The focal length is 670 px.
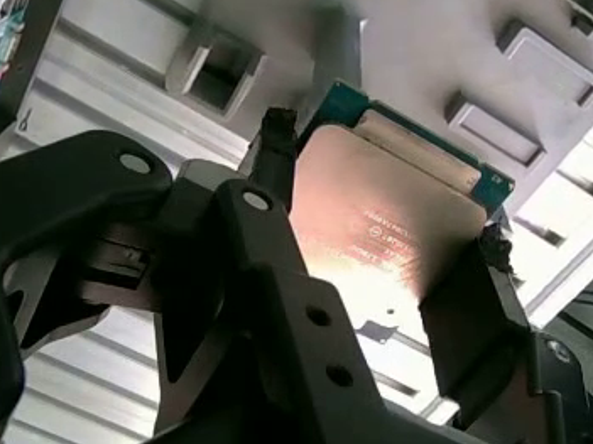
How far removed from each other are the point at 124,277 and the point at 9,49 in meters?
0.290

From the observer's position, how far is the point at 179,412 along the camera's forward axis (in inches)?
3.81

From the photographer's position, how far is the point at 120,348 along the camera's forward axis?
0.490 meters

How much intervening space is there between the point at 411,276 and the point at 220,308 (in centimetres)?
6.2

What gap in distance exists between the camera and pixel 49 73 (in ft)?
1.270

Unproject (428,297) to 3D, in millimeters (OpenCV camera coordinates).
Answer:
(30, 17, 152)

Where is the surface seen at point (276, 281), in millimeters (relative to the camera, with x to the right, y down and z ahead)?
(-3, 8, 88)

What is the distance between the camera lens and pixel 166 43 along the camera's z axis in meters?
0.374

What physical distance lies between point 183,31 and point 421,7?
0.127 metres

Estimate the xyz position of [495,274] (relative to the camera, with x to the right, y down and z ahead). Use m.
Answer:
(0.041, 0.011, 0.136)

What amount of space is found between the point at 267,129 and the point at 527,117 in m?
0.269

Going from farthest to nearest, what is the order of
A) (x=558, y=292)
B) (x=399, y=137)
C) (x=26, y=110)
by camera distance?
1. (x=558, y=292)
2. (x=26, y=110)
3. (x=399, y=137)

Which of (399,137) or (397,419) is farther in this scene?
(399,137)

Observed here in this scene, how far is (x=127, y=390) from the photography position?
0.512 m

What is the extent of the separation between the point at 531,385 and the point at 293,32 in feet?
0.947

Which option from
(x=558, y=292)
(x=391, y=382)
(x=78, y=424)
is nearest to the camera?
(x=558, y=292)

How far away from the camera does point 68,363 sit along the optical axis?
1.644 ft

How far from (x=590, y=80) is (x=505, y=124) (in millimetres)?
49

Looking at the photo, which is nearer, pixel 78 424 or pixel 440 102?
pixel 440 102

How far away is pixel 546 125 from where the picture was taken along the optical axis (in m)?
0.374

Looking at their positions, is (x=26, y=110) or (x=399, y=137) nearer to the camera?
(x=399, y=137)

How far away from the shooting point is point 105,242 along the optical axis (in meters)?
0.102

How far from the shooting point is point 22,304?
0.299 ft
